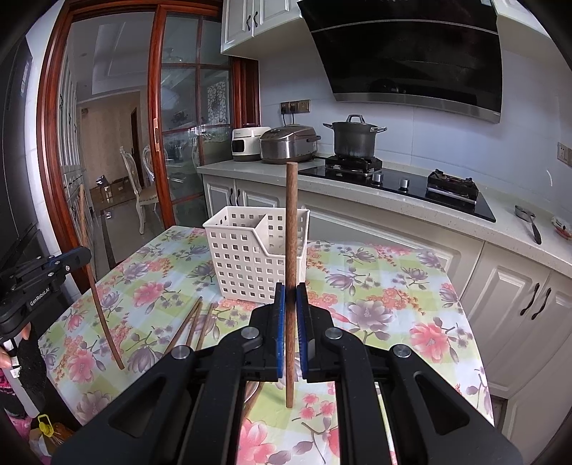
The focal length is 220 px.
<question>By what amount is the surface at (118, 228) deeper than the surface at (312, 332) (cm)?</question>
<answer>It's 249.9 cm deeper.</answer>
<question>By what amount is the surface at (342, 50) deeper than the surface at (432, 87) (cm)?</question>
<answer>It's 10.1 cm deeper.</answer>
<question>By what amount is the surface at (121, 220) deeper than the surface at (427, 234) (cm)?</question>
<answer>It's 230.8 cm deeper.</answer>
